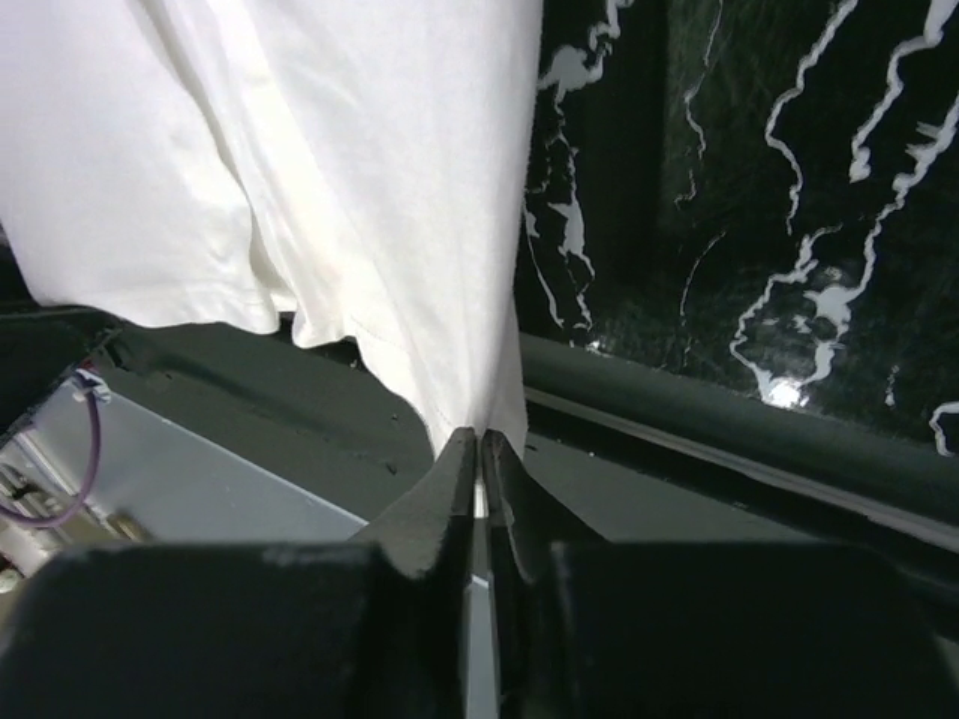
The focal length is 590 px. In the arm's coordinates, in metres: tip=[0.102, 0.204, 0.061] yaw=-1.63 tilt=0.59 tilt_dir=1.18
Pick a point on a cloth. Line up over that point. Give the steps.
Cloth: at (237, 164)
Going straight down, the gripper lands at: (517, 398)
Gap right in the picture ≈ -0.110 m
Gap up in the picture ≈ 0.042 m
Picture right, in the arm's axes = (cos(yaw), sin(yaw)) = (cos(-1.63), sin(-1.63)) = (-0.059, -0.998)
Picture up, in the arm's axes = (-sin(yaw), cos(yaw)) = (0.998, -0.059)
Move = gap right × picture right + gap up × picture up = -0.110 × (-0.059, -0.998) + 0.042 × (0.998, -0.059) = (0.048, 0.107) m
Target = tip + move = (0.102, 0.204) + (0.048, 0.107) = (0.150, 0.311) m
Distance to move = √(0.048² + 0.107²) = 0.117 m
Already lined up (within 0.02 m)? 0.117 ≥ 0.02, so no
